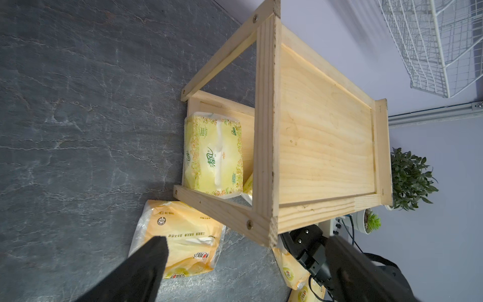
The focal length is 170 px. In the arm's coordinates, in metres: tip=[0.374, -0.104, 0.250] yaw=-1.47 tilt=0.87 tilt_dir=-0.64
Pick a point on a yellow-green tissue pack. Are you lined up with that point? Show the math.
Yellow-green tissue pack: pixel (213, 160)
Spot straight below the gripper: (156, 199)
Gap right in the image ≈ 0.071 m
Gap up in the image ≈ 0.055 m
Image right, in the arm's axes = (cos(yaw), sin(yaw)) = (cos(-1.47), sin(-1.47)) = (0.101, -0.995)
Image up, in the arm's axes = (-sin(yaw), cos(yaw)) = (0.995, 0.101)
Move = gap right × image right + gap up × image up = 0.071 × (0.101, -0.995) + 0.055 × (0.995, 0.101) = (0.062, -0.065) m
Target = tip + move = (0.374, -0.104) + (0.062, -0.065) = (0.436, -0.169) m
Distance to move = √(0.062² + (-0.065)²) = 0.090 m
Lined up (within 0.02 m)? 0.090 ≥ 0.02, so no
